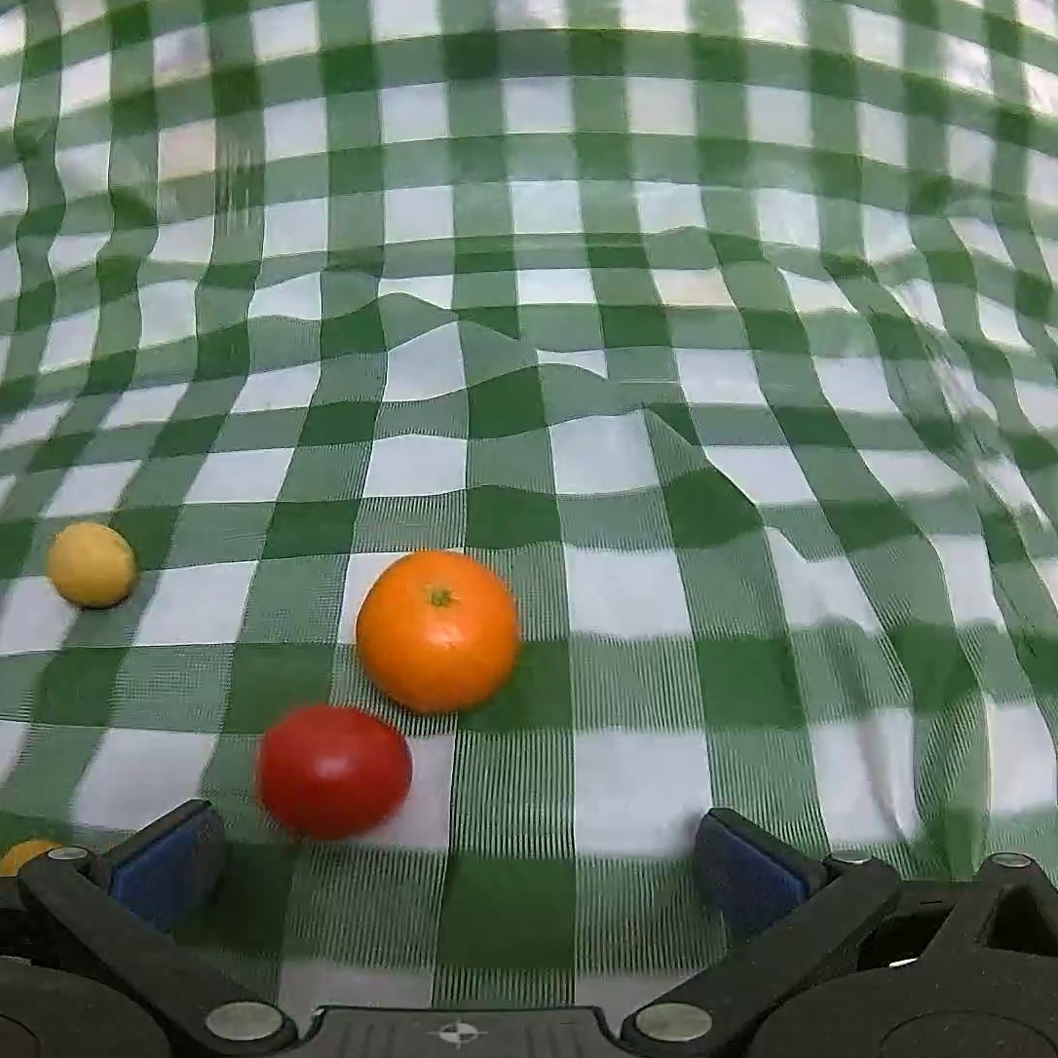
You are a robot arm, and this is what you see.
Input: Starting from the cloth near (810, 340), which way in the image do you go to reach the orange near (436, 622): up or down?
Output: down
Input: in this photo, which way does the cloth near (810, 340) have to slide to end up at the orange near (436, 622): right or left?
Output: left
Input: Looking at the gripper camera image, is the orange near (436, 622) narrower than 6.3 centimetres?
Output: yes
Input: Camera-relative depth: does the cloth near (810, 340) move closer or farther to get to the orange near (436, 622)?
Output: closer
